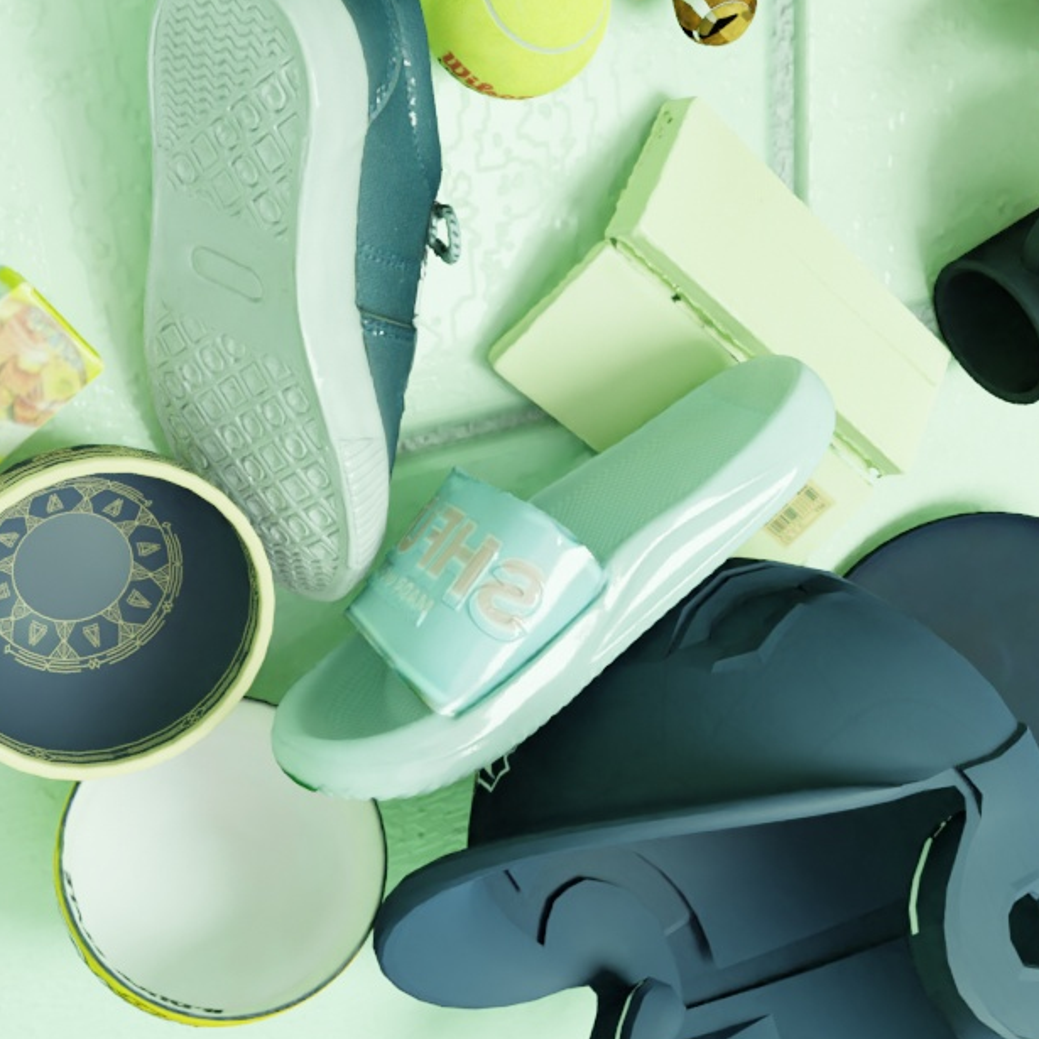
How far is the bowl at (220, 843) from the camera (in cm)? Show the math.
Opposite edges: (81, 954), (377, 805)
Real span across the view ≈ 12.3 cm
Span in pixels = √((377 − 81)² + (954 − 805)²) = 331 px
Focal length ≈ 1550 px
Depth = focal length × real span / span in pixels = 1550 × 12.3 / 331 = 57.6 cm
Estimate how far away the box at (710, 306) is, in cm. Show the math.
Opposite edges: (597, 241), (911, 460)
Real span across the view ≈ 15.7 cm
Span in pixels = √((911 − 597)² + (460 − 241)²) = 383 px
Depth = focal length × real span / span in pixels = 1550 × 15.7 / 383 = 63.5 cm
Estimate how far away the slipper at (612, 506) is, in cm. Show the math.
Opposite edges: (307, 786), (826, 388)
Real span across the view ≈ 23.6 cm
Span in pixels = √((826 − 307)² + (786 − 388)²) = 654 px
Depth = focal length × real span / span in pixels = 1550 × 23.6 / 654 = 55.9 cm
